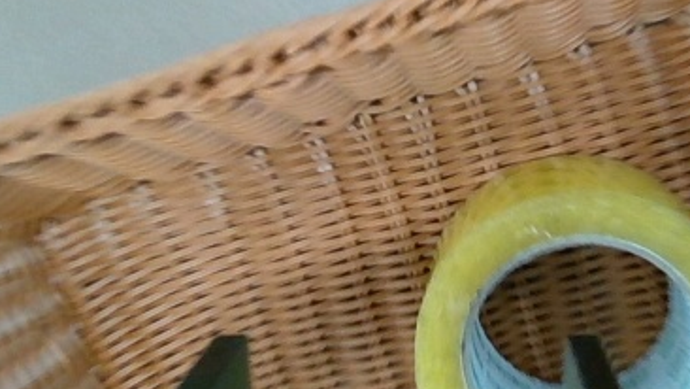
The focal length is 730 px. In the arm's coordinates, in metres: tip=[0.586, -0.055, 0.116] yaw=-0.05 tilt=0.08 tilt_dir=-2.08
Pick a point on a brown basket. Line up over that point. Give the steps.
Brown basket: pixel (46, 261)
Going straight down, the gripper lands at: (436, 201)
Offset right in the picture ≈ -0.154 m
Offset up in the picture ≈ -0.022 m
Picture right, in the arm's axes = (cos(yaw), sin(yaw)) = (cos(-0.05), sin(-0.05)) = (0.999, -0.050)
Picture up, in the arm's axes = (-sin(yaw), cos(yaw)) = (0.050, 0.999)
Move = offset right × picture right + offset up × picture up = -0.154 × (0.999, -0.050) + (-0.022) × (0.050, 0.999) = (-0.155, -0.014) m
New position = tip + move = (0.586, -0.055) + (-0.155, -0.014) = (0.431, -0.069) m
Distance to move = √((-0.155)² + (-0.014)²) = 0.156 m
Lined up before the move (within 0.02 m)? 0.156 ≥ 0.02, so no
